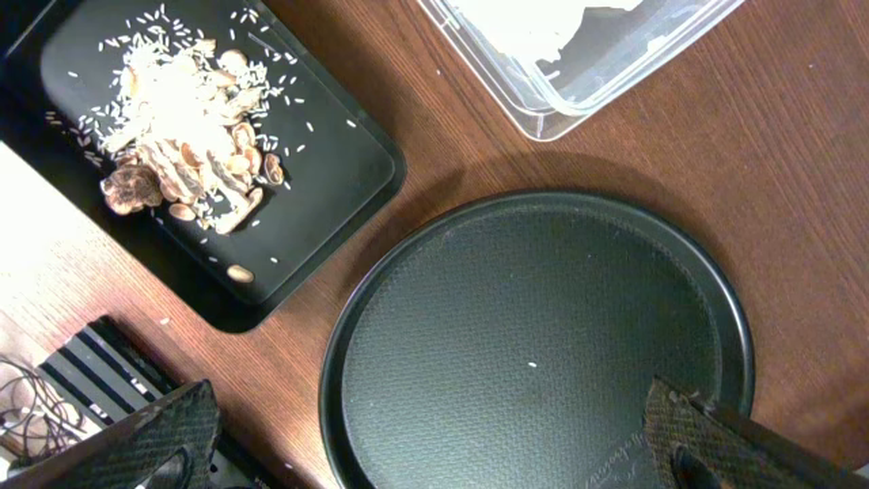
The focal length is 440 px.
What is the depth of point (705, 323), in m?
0.375
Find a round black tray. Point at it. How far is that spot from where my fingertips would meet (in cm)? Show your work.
Where the fingertips would meet: pixel (431, 401), depth ≈ 9.5 cm
Round black tray: pixel (528, 338), depth ≈ 37.3 cm
Ahead = object depth − fingertip depth = 37.3 − 9.5 = 27.8 cm
Right of the fingertips ≈ 8.0 cm
Down from the fingertips ≈ 4.5 cm
Distance = √(ahead² + right² + down²) = √(27.8² + 8.0² + 4.5²) = 29.3 cm
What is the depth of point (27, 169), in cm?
32.8
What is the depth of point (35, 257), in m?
0.342
